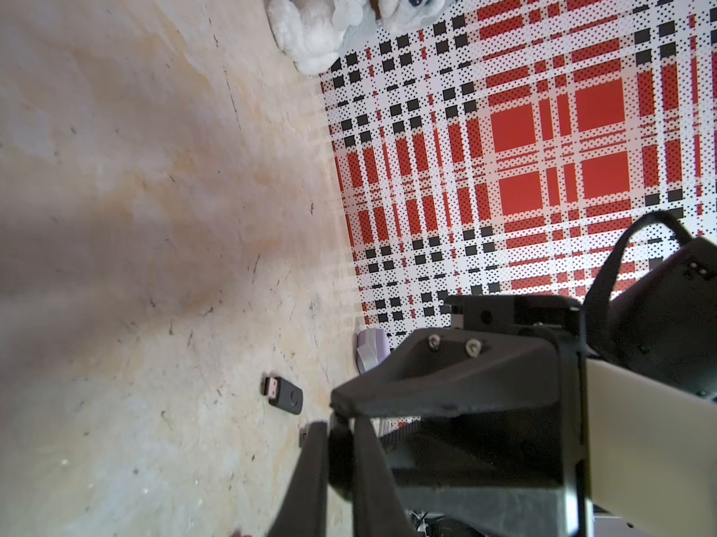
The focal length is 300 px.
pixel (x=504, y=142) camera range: 593 mm
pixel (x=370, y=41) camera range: 592 mm
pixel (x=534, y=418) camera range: 122 mm
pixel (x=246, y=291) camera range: 205 mm
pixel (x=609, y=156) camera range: 575 mm
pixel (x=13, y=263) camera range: 84 mm
